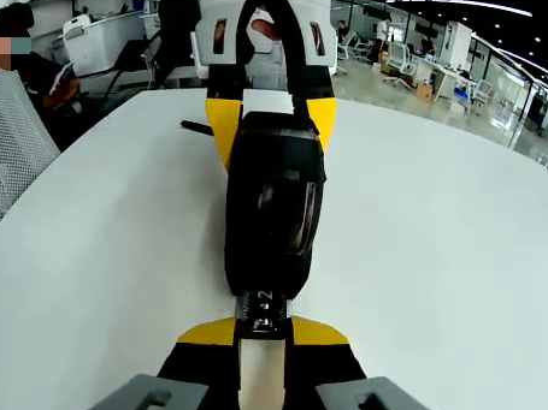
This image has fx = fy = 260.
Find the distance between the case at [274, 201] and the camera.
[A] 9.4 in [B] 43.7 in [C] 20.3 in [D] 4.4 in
D
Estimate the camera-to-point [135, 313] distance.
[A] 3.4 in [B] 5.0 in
B
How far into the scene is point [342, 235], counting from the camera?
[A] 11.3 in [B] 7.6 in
B
